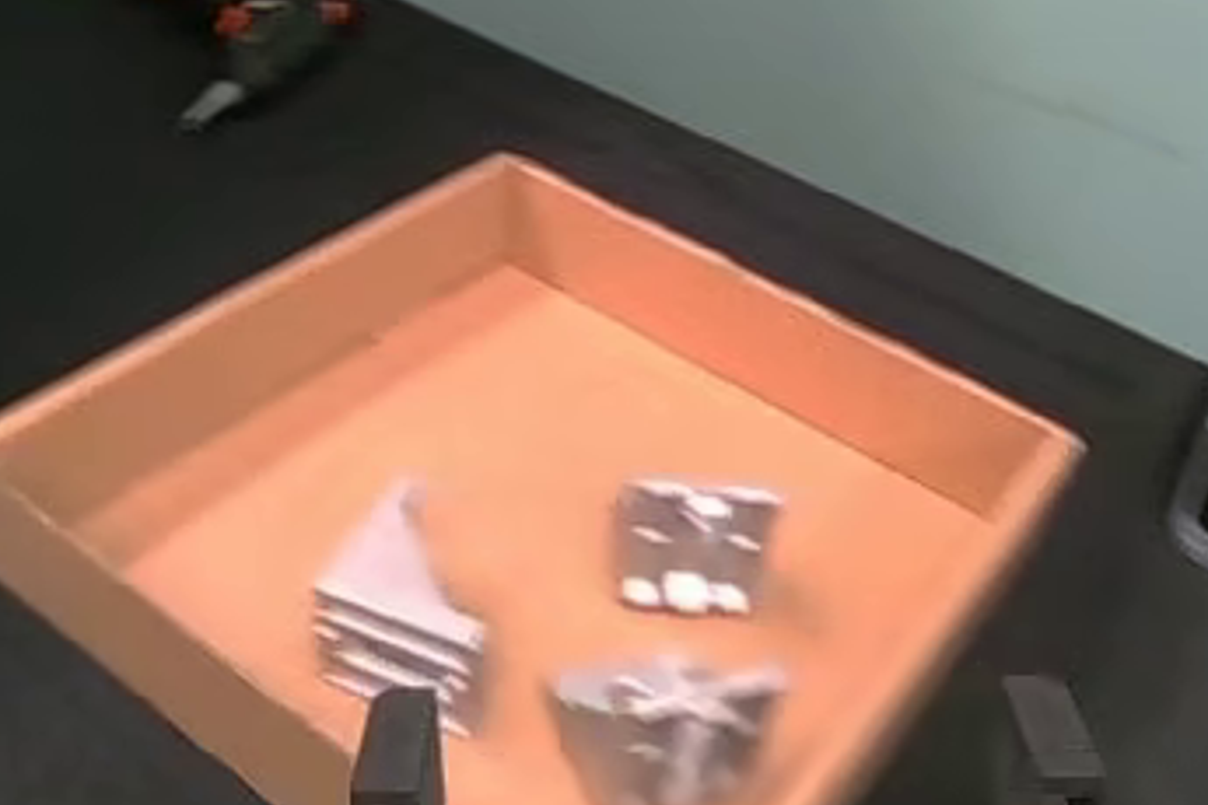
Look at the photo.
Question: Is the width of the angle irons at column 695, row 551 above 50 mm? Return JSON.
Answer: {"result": false}

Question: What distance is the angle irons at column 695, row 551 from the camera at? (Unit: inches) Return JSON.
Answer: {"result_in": 13.3}

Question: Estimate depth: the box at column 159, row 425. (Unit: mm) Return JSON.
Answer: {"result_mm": 360}

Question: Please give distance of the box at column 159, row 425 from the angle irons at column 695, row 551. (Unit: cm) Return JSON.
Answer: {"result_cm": 14.3}

